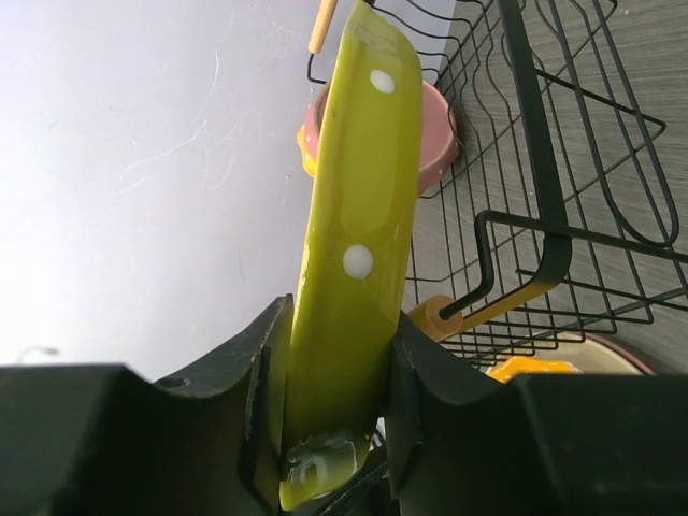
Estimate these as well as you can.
Operator: camera to the wooden handle at 436,320 distance pls
Measure in centimeters.
Robot: 17.8 cm
Operator: What's the distance from my viewpoint to the spot at pixel 387,339 (centimeters)?
Robot: 10.5 cm
Operator: How distant is the spot at pixel 3,130 from the wooden handle at 436,320 (centimeters)?
Robot: 59.2 cm
Operator: Please determine whether the spot at pixel 330,159 is closer to the camera than the spot at pixel 112,318.
Robot: Yes
